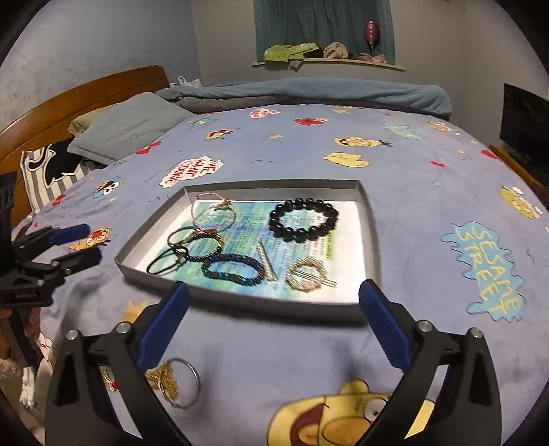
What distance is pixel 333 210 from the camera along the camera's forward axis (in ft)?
0.854

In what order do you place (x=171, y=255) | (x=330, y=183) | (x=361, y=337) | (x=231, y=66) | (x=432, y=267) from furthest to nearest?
1. (x=231, y=66)
2. (x=330, y=183)
3. (x=171, y=255)
4. (x=432, y=267)
5. (x=361, y=337)

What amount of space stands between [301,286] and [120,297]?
22.5cm

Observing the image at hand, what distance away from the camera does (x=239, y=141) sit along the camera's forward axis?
23.85 inches

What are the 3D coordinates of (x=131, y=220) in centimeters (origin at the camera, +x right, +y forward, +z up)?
(-27.4, 34.9, 0.9)

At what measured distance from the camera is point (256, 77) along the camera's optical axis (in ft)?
6.239

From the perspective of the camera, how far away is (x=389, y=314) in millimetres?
75

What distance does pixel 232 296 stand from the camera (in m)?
0.162

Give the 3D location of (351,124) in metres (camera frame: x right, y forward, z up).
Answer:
(0.275, 0.635, 0.347)

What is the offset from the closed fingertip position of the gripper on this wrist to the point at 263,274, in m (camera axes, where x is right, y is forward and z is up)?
(-0.009, 0.082, -0.014)

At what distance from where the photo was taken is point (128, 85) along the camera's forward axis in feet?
3.365

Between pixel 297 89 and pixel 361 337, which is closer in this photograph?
pixel 361 337

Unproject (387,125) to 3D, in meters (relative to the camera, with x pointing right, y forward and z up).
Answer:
(0.412, 0.610, 0.356)

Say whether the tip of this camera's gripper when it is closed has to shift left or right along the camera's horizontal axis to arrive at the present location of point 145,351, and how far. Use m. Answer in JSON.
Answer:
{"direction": "left", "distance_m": 0.048}

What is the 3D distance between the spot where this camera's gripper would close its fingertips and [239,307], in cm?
6.5

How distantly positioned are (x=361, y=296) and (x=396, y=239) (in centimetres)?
15.2

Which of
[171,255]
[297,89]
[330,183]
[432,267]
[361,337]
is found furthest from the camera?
[297,89]

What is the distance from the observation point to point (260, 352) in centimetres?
14.9

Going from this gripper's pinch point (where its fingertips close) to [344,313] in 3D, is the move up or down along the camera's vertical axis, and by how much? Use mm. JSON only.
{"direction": "down", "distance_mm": 30}

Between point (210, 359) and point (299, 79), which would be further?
point (299, 79)

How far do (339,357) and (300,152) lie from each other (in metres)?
0.436

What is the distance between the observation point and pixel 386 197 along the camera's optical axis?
288mm

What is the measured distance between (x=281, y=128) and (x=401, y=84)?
851 millimetres

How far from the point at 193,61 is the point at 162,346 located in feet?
8.664

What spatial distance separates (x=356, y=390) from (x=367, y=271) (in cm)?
11.4

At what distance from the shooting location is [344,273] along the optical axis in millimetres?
196

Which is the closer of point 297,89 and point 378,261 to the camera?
point 378,261
